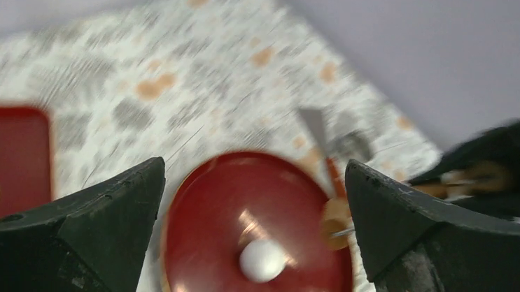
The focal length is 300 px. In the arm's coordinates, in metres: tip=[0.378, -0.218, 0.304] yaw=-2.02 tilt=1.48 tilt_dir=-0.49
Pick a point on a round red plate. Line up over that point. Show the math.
Round red plate: pixel (248, 198)
Going straight down, the gripper lands at: (164, 262)
Gap right in the picture ≈ 0.115 m
Gap up in the picture ≈ 0.107 m
Picture right, in the arm's axes = (cos(yaw), sin(yaw)) = (cos(-2.02), sin(-2.02)) = (-0.434, -0.901)
Picture up, in the arm's axes = (-sin(yaw), cos(yaw)) = (0.901, -0.434)
Move = gap right × picture right + gap up × picture up = 0.115 × (-0.434, -0.901) + 0.107 × (0.901, -0.434) = (0.046, -0.150) m
New position = tip + move = (0.378, -0.218) + (0.046, -0.150) = (0.424, -0.368) m
Length of the move = √(0.046² + (-0.150)²) = 0.157 m
Lined up before the move (within 0.02 m)? 0.157 ≥ 0.02, so no
